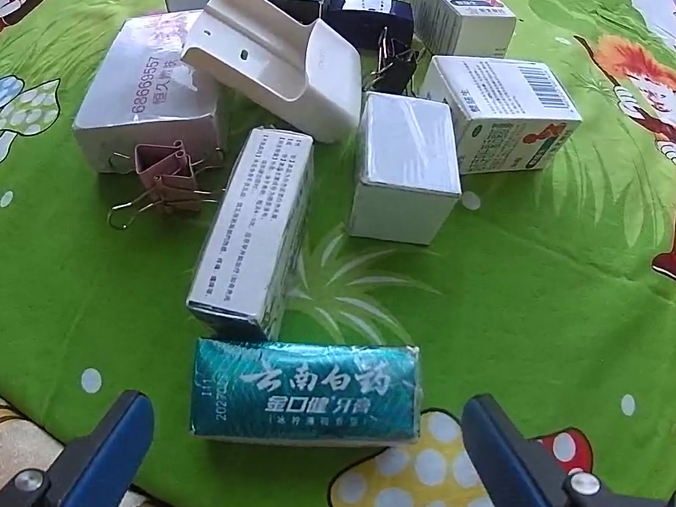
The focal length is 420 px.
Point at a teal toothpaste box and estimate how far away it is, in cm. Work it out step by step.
Location: (306, 391)
Edge pixels: (192, 388), (420, 399)
Span in the image = √((420 − 192)² + (399 − 388)²) = 228 px
Physical span ≈ 6.8 cm
Distance = focal length × physical span ÷ span in the image = 420 × 6.8 ÷ 228 = 12.5 cm
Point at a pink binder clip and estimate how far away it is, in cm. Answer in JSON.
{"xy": [165, 181], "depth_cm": 15.1}
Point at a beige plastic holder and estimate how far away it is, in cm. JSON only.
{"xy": [274, 58], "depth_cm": 18.3}
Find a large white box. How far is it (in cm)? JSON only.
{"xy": [149, 89], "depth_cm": 15.7}
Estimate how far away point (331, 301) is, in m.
0.16
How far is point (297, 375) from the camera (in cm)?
12.0
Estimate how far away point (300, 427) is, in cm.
11.5
